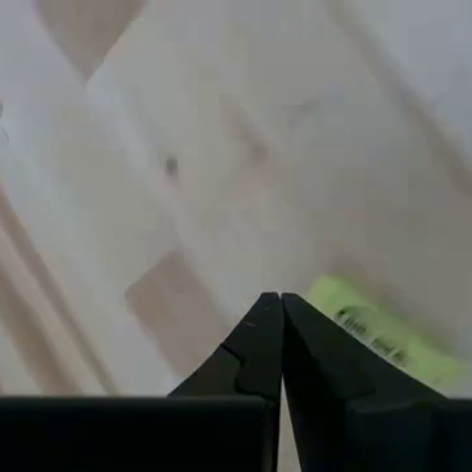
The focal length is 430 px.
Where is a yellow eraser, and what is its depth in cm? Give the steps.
Pixel: (366, 319)
Edge pixels: (317, 279), (452, 380)
Span in pixels = sqrt((452 - 317)^2 + (380 - 279)^2) = 169 px
Physical span: about 5.1 cm
Distance from the camera = focal length * physical span / span in pixels = 430 * 5.1 / 169 = 13.0 cm
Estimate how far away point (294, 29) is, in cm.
12.9
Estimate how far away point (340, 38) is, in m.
0.124
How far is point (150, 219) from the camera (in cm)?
16.8
